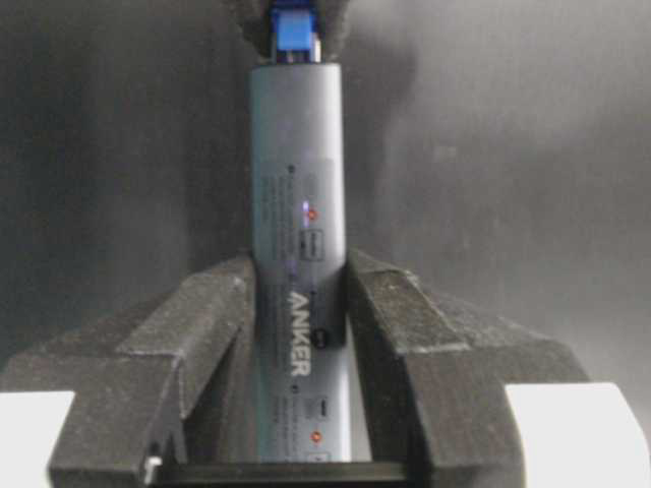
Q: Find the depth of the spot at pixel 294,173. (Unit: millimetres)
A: 146 mm
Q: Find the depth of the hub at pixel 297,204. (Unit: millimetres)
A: 146 mm
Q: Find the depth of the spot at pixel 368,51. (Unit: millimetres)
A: 184 mm
